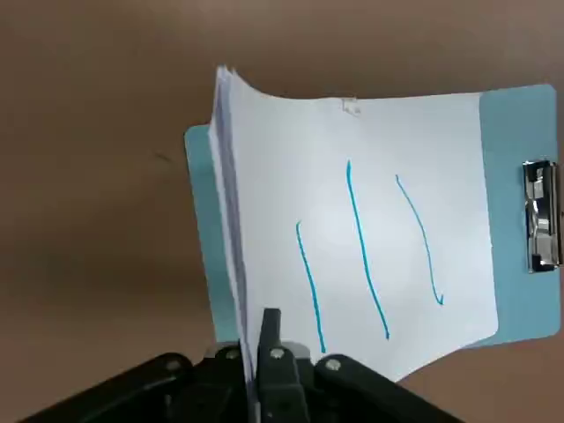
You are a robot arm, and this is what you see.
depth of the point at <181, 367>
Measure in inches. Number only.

4.1

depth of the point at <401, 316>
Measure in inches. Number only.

11.5

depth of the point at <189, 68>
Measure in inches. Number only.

10.6

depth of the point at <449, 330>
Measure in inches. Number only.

11.8

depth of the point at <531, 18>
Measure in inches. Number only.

10.9

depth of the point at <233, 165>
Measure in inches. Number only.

10.8

